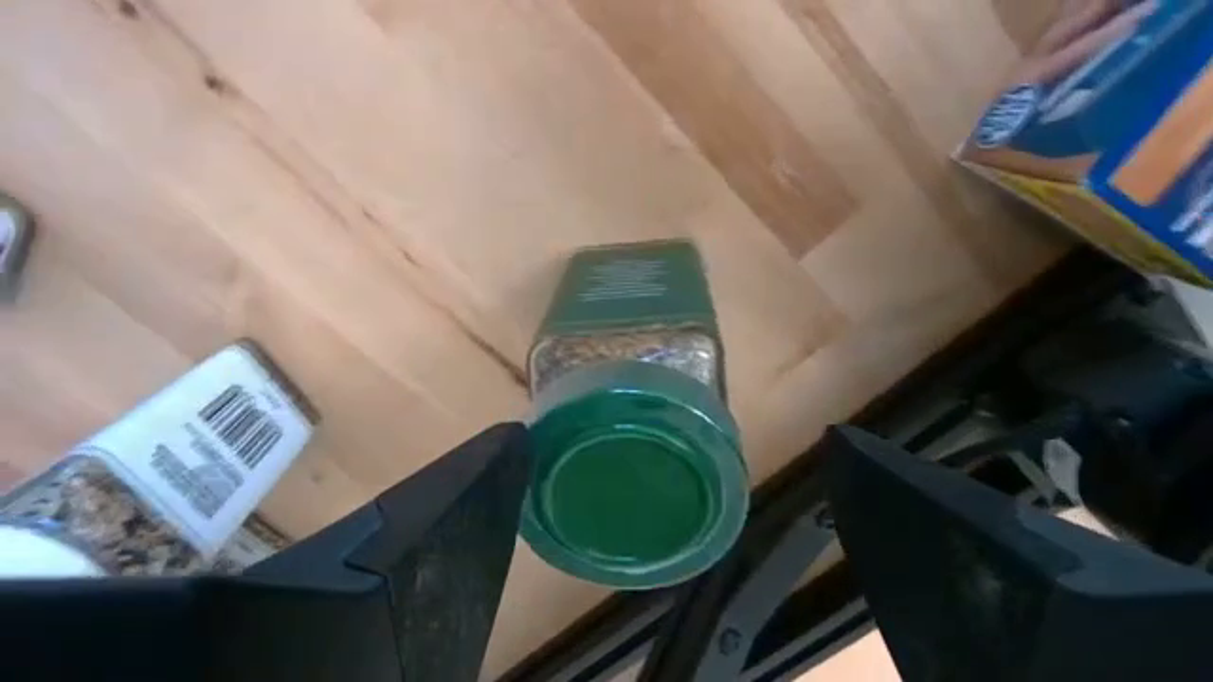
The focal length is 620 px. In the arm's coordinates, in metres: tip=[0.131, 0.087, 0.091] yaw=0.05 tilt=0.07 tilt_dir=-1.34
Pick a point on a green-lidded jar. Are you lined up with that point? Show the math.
Green-lidded jar: at (626, 455)
Spot straight below the gripper: (677, 446)
Offset right in the image: about -0.009 m
Offset up in the image: about 0.000 m
Image right, in the arm's axes = (cos(yaw), sin(yaw)) = (cos(0.05), sin(0.05)) = (0.999, 0.050)
Image up, in the arm's axes = (-sin(yaw), cos(yaw)) = (-0.050, 0.999)
Move = offset right * image right + offset up * image up = -0.009 * (0.999, 0.050) + 0.000 * (-0.050, 0.999) = (-0.009, 0.000) m
New position = tip + move = (0.131, 0.087) + (-0.009, 0.000) = (0.122, 0.087) m
Distance to move = sqrt((-0.009)^2 + 0.000^2) = 0.009 m
Lined up (within 0.02 m)? 0.009 < 0.02, so yes
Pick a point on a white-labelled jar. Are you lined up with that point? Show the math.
White-labelled jar: at (171, 446)
Spot straight below the gripper: (677, 446)
Offset right in the image: about -0.131 m
Offset up in the image: about -0.032 m
Image right, in the arm's axes = (cos(yaw), sin(yaw)) = (cos(0.05), sin(0.05)) = (0.999, 0.050)
Image up, in the arm's axes = (-sin(yaw), cos(yaw)) = (-0.050, 0.999)
Move = offset right * image right + offset up * image up = -0.131 * (0.999, 0.050) + (-0.032) * (-0.050, 0.999) = (-0.129, -0.039) m
New position = tip + move = (0.131, 0.087) + (-0.129, -0.039) = (0.002, 0.048) m
Distance to move = sqrt((-0.129)^2 + (-0.039)^2) = 0.135 m
Lined up (within 0.02 m)? 0.135 >= 0.02, so no
